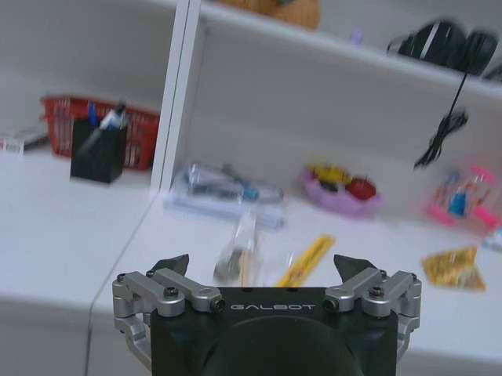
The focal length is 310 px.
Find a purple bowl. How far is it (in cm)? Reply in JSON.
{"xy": [342, 203], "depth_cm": 69.5}
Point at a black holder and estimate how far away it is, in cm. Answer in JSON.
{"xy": [98, 149], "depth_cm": 54.3}
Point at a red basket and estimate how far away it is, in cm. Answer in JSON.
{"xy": [63, 109], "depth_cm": 59.5}
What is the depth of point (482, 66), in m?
0.592
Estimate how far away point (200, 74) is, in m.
0.763
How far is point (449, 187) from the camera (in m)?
0.875
